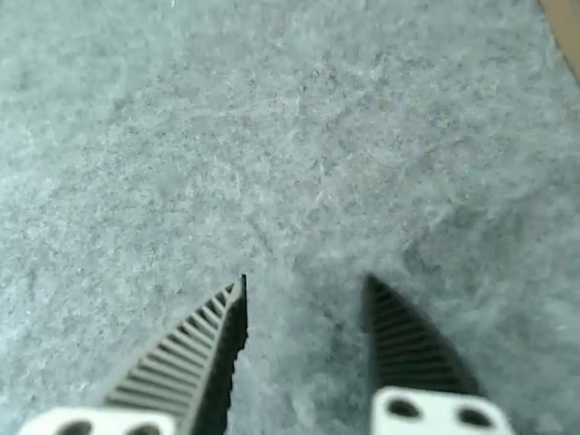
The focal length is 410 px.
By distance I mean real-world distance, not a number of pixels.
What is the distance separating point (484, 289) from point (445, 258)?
1.8 centimetres

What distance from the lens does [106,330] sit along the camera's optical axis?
17.7 cm

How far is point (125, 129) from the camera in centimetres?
21.3

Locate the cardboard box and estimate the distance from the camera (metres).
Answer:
[566, 22], 0.185 metres

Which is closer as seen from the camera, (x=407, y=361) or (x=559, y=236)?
(x=407, y=361)

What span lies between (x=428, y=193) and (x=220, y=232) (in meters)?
0.091

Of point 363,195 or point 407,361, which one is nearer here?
point 407,361

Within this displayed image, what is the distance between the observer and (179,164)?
7.83 inches

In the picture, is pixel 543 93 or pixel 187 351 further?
pixel 543 93

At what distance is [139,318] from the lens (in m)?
0.176

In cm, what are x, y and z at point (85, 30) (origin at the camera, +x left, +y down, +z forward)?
(12.2, -11.4, 24.7)

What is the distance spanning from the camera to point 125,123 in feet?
0.703

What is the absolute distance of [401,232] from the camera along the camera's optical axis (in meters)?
0.168

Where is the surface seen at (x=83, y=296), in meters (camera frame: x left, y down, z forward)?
(0.092, 0.034, 0.184)

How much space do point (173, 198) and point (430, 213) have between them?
0.115 metres

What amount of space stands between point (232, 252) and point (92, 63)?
0.483 feet

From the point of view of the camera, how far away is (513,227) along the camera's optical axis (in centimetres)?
16.1

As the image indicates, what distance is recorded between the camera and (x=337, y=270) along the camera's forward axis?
167 mm
